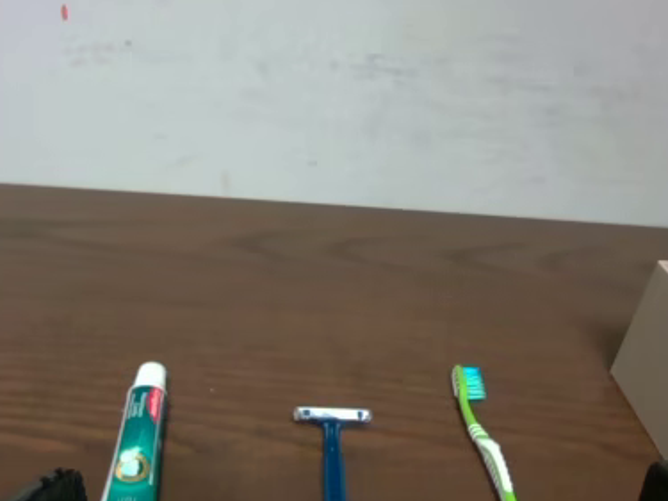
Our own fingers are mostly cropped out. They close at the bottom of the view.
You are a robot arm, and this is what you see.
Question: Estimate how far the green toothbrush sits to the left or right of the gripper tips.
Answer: 7.7 cm to the right.

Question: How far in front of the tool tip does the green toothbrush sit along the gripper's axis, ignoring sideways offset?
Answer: Around 23.2 cm.

